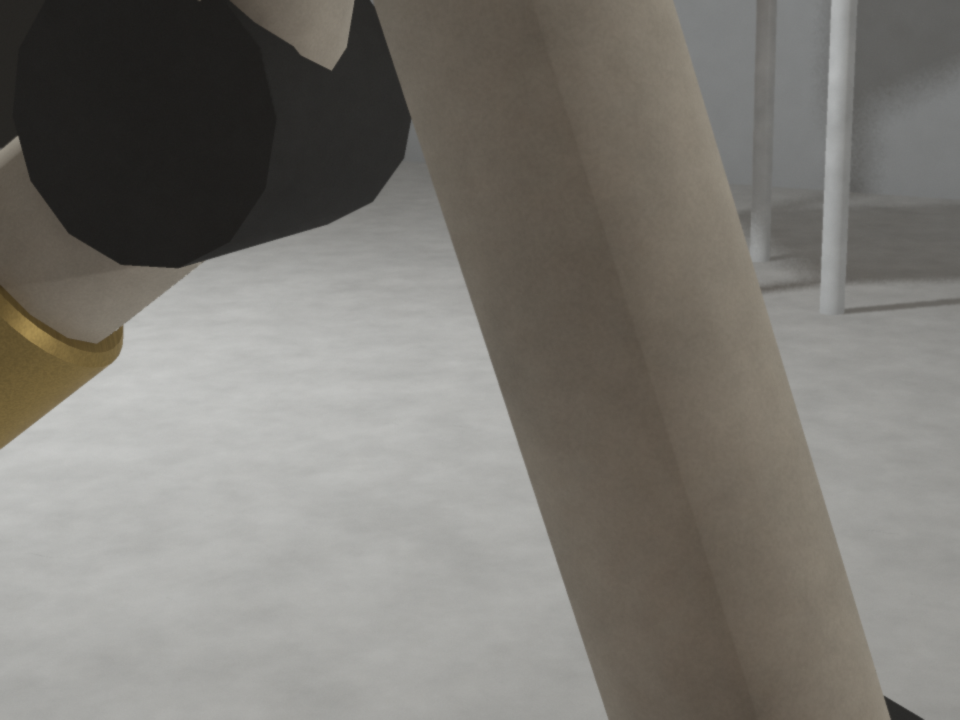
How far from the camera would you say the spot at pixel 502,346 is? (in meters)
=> ~0.272m
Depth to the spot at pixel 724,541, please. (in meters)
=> ~0.261m
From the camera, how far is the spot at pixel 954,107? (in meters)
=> ~2.585m
